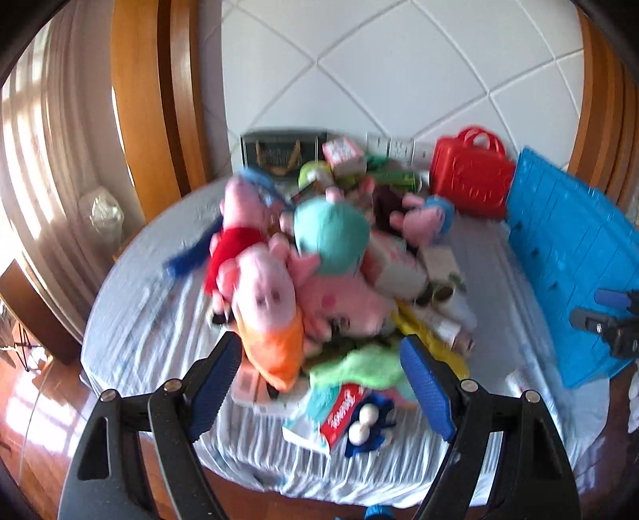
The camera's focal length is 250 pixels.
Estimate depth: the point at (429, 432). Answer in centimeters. 26.2 centimeters.
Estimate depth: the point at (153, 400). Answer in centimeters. 6.1 centimeters.
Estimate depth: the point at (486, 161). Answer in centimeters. 55.6 centimeters.
